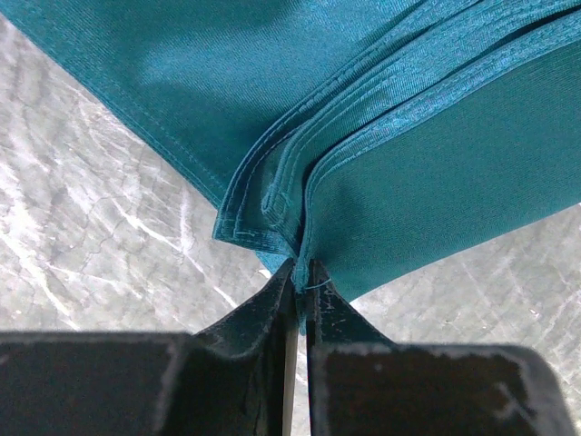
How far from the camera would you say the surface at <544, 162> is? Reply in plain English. The surface at <544, 162> appears at a camera distance of 133 millimetres.
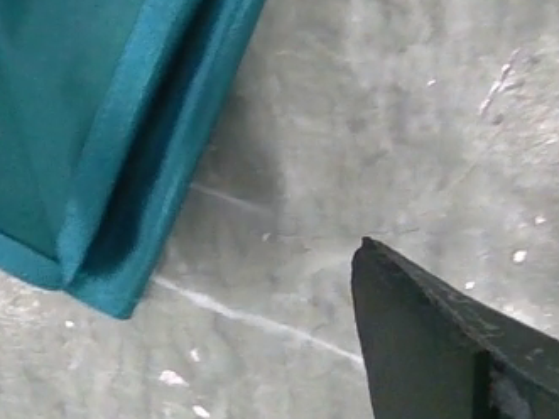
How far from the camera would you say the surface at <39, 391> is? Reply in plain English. The surface at <39, 391> appears at a camera distance of 213 millimetres.
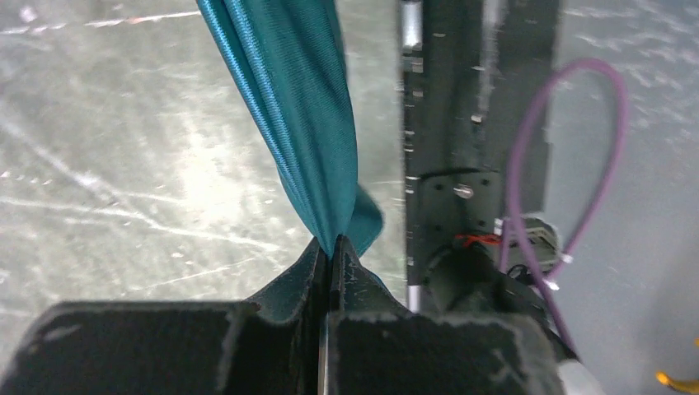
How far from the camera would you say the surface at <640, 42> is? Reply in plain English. The surface at <640, 42> appears at a camera distance of 272 millimetres.
